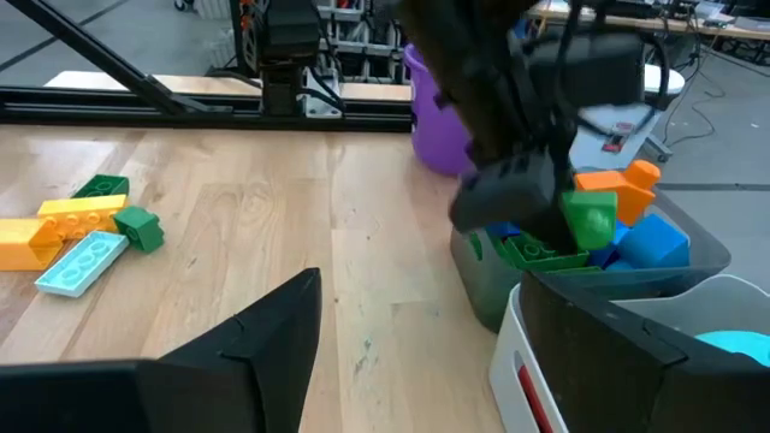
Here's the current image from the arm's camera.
Question: 6.5 centimetres: is the green brick at (137, 223) wider than that?
a) No
b) Yes
Answer: a

Question: what length is the green brick at (137, 223)
a) 2 centimetres
b) 4 centimetres
Answer: b

